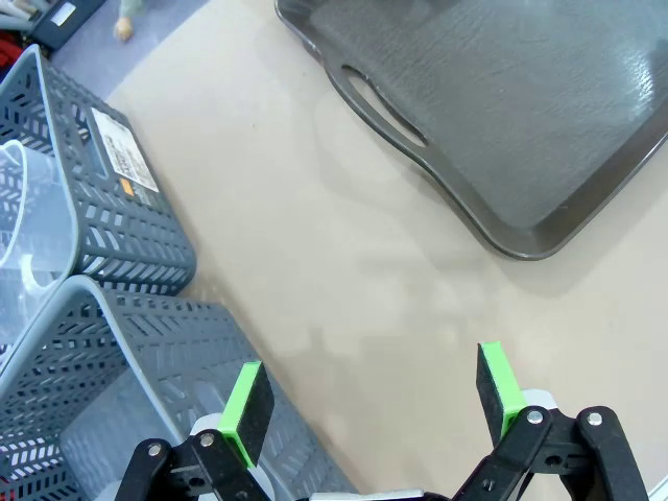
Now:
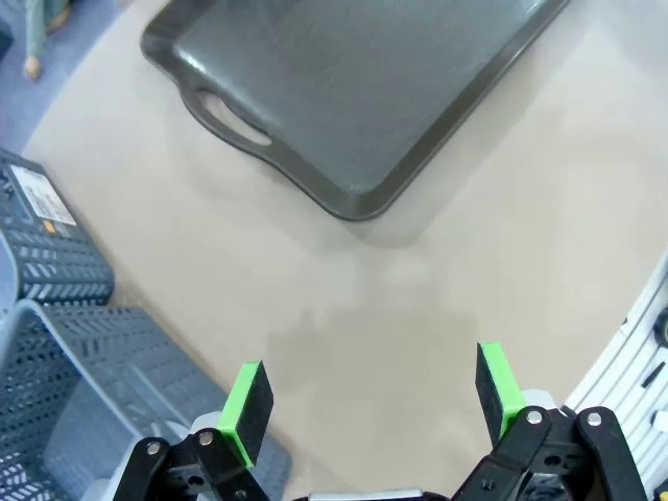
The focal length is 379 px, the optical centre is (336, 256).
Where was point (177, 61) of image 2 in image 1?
[317, 31]
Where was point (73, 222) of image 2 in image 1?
[156, 189]
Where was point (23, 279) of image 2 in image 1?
[84, 247]
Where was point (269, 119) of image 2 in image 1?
[424, 118]
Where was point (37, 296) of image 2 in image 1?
[97, 272]
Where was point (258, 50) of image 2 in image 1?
[416, 38]
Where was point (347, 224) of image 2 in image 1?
[499, 260]
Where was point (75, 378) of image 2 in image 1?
[121, 368]
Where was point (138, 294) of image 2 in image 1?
[221, 290]
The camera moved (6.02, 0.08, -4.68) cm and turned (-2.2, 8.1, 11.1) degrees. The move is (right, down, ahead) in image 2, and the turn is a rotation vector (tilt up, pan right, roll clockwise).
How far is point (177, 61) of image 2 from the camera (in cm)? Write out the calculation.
In image 1: (317, 31)
Lens distortion: too large to triangulate
Depth ≈ 30.0 cm
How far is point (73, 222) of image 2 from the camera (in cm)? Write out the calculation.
In image 1: (156, 189)
Lens distortion: too large to triangulate
Depth ≈ 30.1 cm
